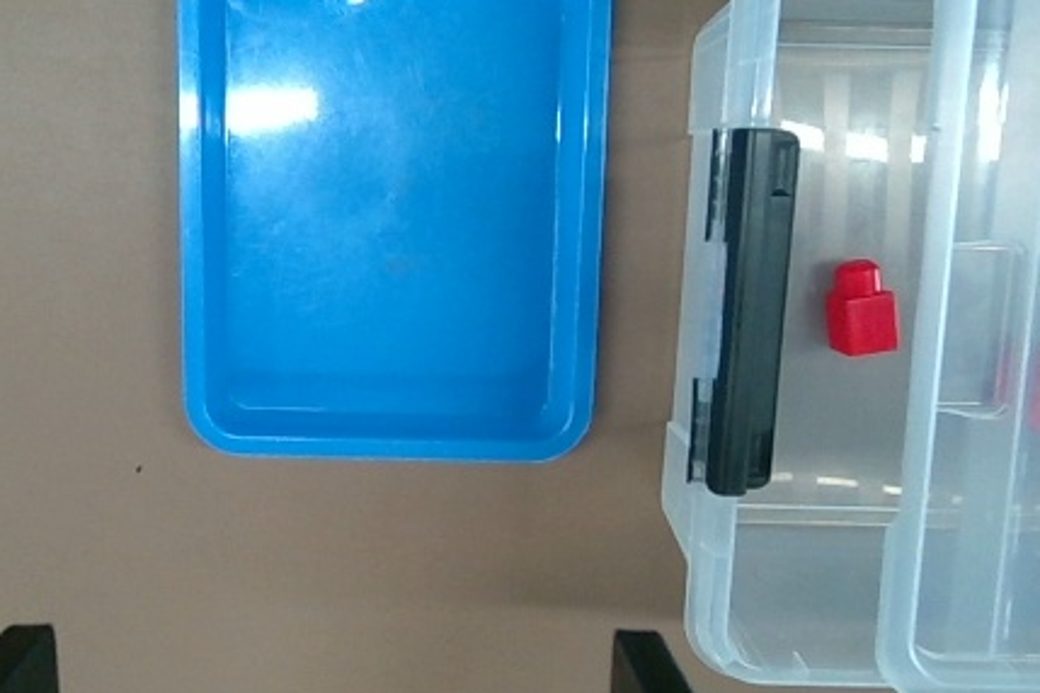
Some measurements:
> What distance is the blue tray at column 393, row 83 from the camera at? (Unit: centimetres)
60.6 centimetres, roughly.
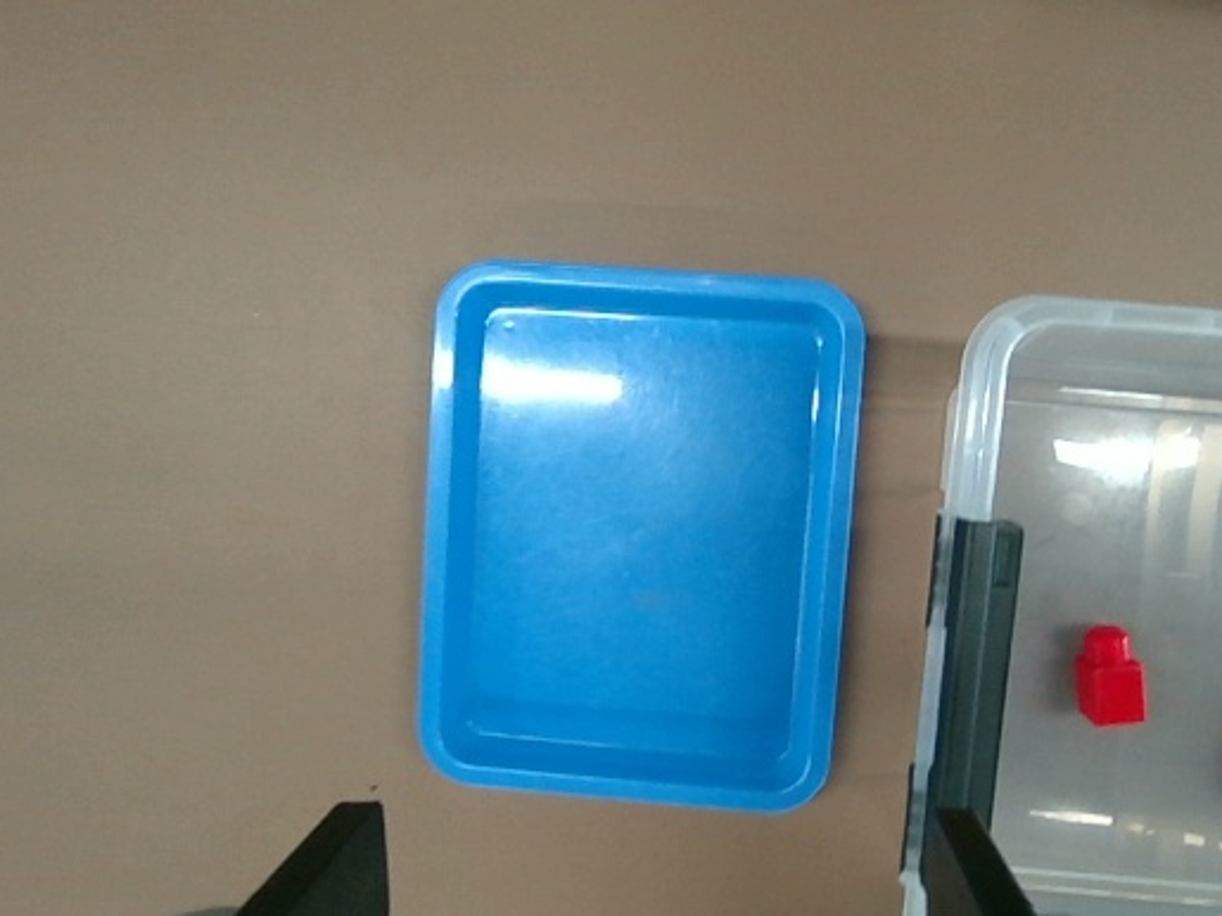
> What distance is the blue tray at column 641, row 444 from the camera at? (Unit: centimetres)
59.7 centimetres, roughly.
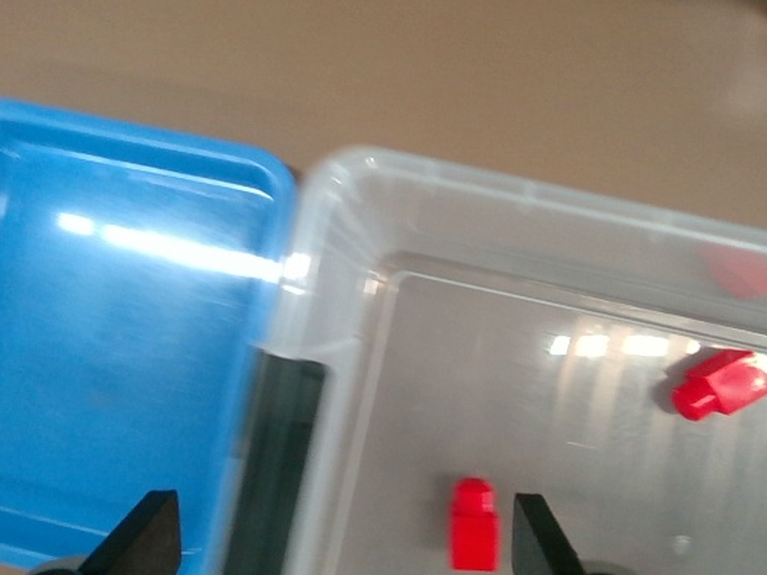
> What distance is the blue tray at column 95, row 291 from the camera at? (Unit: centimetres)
43.7 centimetres, roughly.
